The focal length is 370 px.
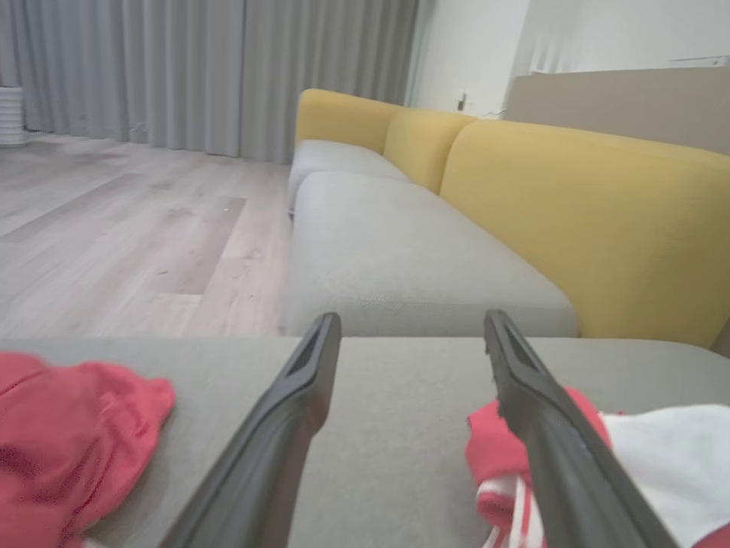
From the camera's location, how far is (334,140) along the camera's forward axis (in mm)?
2812

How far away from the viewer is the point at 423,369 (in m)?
0.389

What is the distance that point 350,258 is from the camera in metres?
0.724

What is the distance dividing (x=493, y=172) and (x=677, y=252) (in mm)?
697

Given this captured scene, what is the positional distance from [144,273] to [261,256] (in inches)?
16.47

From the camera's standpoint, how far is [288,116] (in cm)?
351.8

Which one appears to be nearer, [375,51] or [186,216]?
[186,216]

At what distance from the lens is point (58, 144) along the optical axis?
9.537 feet

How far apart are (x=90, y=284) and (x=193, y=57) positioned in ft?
9.111

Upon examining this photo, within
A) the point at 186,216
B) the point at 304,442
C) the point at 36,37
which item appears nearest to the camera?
the point at 304,442

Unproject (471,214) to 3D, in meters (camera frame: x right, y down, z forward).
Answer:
(0.390, -0.221, 1.344)

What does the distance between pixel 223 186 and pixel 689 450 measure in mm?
2675

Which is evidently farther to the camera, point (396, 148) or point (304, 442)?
point (396, 148)

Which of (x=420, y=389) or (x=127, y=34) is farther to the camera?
(x=127, y=34)

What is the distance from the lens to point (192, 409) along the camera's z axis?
0.306m

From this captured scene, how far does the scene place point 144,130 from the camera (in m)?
3.394

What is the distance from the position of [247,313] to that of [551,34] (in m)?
1.798

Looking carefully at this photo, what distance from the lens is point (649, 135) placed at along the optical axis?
0.982 meters

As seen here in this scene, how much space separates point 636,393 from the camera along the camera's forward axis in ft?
1.271

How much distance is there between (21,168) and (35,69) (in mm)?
1492

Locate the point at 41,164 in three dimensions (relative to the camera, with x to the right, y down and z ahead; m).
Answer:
(-1.887, -0.638, 2.339)

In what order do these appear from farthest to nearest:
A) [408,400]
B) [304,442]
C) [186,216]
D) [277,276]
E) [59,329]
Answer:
[186,216]
[277,276]
[59,329]
[408,400]
[304,442]

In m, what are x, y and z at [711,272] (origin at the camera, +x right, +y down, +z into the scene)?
(0.667, -0.005, 0.629)
